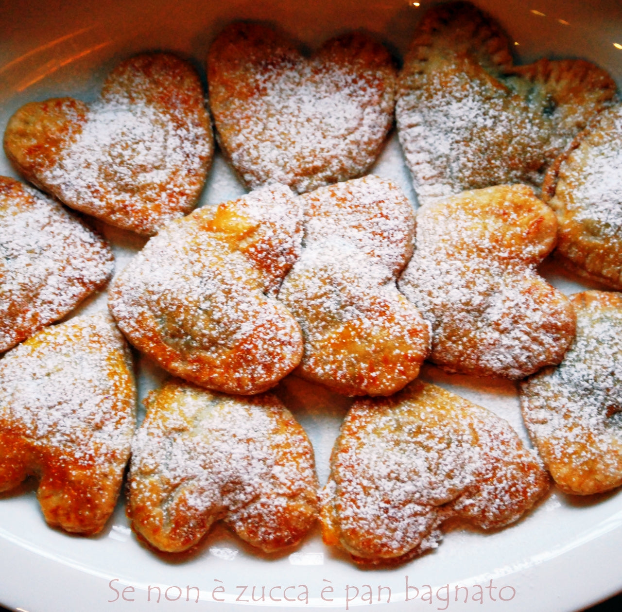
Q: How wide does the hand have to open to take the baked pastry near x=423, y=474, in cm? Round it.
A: 8
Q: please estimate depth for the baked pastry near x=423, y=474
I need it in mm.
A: 318
